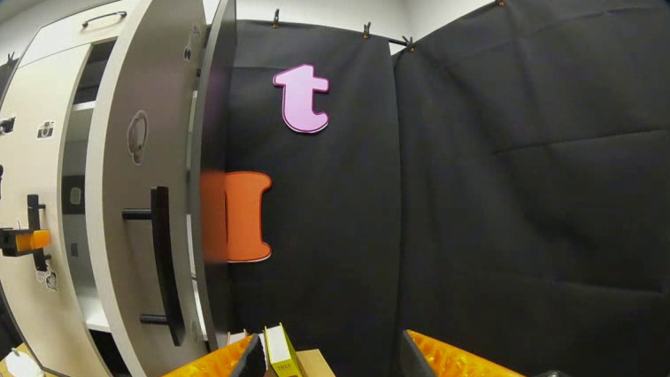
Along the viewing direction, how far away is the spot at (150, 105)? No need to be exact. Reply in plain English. About 189 millimetres.
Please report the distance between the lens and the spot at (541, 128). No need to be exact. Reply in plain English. 505 millimetres from the camera.
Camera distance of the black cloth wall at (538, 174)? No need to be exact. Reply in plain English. 522 millimetres from the camera.
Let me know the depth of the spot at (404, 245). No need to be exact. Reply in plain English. 934 millimetres from the camera.
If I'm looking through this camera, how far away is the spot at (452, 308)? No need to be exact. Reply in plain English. 728 millimetres.
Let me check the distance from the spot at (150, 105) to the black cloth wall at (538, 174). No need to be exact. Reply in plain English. Around 700 millimetres.
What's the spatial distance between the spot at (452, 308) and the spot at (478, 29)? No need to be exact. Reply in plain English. Close to 959 millimetres.
